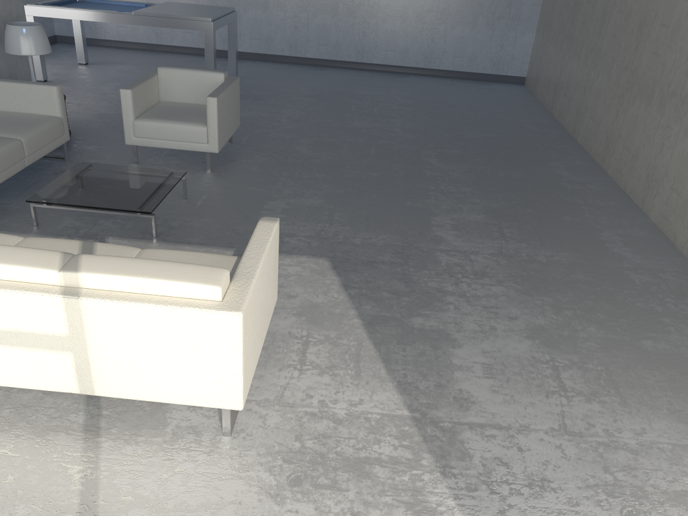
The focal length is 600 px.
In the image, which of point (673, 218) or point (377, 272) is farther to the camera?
point (673, 218)

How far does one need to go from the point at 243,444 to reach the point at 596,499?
1.33 metres

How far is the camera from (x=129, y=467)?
2.15 metres

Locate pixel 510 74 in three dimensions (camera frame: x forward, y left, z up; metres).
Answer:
(8.80, -2.45, 2.70)

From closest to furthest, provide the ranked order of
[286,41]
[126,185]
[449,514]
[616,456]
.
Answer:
[449,514] < [616,456] < [126,185] < [286,41]

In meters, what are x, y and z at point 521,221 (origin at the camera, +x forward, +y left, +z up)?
(4.37, -1.30, 0.27)

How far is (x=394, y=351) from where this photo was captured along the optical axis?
2.87 meters

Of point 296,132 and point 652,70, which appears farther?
point 296,132

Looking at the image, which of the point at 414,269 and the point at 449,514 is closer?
the point at 449,514

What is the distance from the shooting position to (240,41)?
882 centimetres

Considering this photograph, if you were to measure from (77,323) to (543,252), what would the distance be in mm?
2927

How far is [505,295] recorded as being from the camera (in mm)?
3411

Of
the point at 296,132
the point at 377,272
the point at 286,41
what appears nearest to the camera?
the point at 377,272

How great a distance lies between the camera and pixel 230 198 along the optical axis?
4.34 meters

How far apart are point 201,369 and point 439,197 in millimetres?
2954

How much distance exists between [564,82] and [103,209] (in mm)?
5560

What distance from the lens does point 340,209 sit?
4.32m

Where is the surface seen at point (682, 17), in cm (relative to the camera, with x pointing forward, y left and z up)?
(440, -251, 178)

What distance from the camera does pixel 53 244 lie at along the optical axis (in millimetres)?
2773

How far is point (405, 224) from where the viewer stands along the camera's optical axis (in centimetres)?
417

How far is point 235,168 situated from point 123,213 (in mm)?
1392

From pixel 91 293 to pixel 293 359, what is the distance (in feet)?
3.31

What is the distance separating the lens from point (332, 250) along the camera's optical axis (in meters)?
3.74
